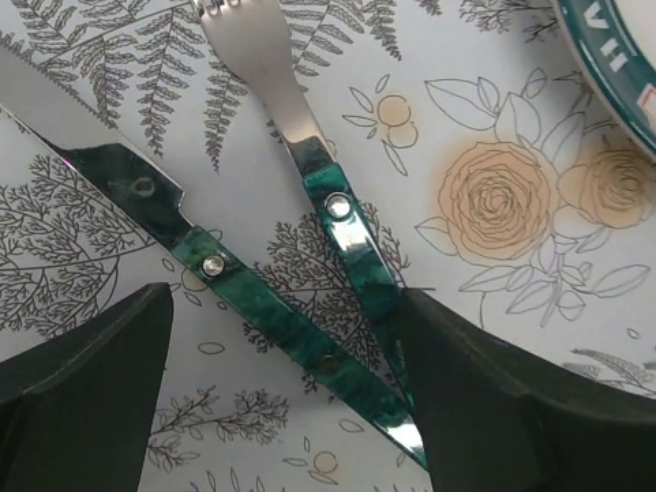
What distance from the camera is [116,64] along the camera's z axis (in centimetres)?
15.9

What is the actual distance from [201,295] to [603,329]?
0.132 meters

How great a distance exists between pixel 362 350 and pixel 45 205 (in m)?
0.109

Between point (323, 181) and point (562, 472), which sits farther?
point (323, 181)

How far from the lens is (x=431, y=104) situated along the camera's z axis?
0.564 feet

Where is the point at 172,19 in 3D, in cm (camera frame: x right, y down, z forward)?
(-4.8, -7.0, 16.1)

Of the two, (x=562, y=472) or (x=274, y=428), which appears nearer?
(x=562, y=472)

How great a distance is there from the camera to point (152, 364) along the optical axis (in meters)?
0.128

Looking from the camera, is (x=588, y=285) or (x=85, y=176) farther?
(x=588, y=285)

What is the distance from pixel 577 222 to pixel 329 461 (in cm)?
11.2

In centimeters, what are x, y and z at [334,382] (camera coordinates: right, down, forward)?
(0.2, 4.2, 16.5)

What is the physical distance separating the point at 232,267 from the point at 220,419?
49mm

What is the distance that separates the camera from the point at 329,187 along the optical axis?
16.1 centimetres

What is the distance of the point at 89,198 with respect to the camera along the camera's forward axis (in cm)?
16.0

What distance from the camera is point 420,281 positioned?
174mm

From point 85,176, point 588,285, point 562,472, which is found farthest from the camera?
point 588,285

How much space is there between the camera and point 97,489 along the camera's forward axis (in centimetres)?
9.3

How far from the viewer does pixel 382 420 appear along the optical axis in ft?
0.553

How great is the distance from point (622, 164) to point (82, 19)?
0.178m

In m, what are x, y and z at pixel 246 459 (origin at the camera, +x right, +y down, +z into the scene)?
(-0.026, 0.068, 0.170)

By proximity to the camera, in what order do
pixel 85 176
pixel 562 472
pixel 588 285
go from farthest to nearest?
pixel 588 285
pixel 85 176
pixel 562 472

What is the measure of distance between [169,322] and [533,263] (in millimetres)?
116

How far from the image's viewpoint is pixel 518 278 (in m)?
0.178
